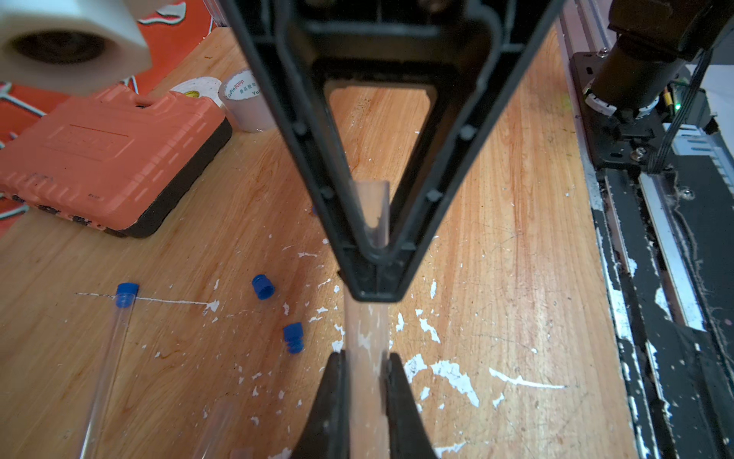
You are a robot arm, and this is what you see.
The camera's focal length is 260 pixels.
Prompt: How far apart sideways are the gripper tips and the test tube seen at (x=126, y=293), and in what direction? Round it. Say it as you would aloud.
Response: left by ten inches

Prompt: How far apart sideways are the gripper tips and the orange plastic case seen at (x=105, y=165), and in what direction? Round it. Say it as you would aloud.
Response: left by twelve inches

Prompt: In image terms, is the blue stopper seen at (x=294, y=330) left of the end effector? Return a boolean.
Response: true

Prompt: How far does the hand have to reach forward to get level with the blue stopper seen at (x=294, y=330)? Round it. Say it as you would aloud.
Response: four inches

